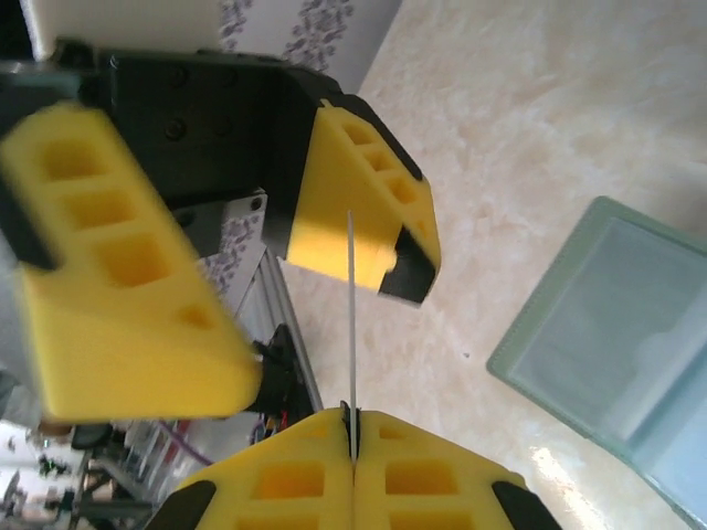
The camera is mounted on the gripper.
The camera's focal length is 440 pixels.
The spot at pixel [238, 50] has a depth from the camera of 61 cm.
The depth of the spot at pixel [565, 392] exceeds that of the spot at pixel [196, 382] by 14 cm.
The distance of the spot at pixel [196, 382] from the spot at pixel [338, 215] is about 8 cm.
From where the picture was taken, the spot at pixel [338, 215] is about 14 cm away.
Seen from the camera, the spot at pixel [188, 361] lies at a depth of 7 cm.
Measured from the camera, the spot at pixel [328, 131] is 13 cm away.
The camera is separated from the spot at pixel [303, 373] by 52 cm.
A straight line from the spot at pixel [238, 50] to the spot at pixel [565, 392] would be 61 cm long.
